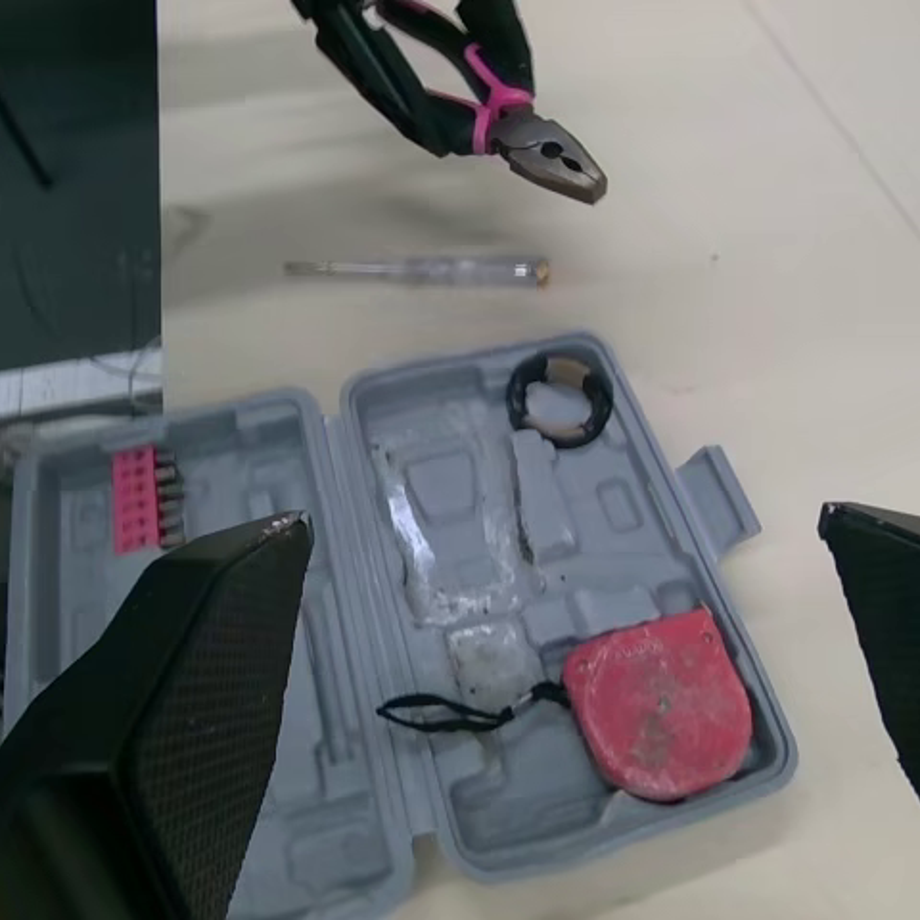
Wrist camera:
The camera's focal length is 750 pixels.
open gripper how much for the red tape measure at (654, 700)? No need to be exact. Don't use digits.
six centimetres

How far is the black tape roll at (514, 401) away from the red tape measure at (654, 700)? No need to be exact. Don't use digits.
thirteen centimetres

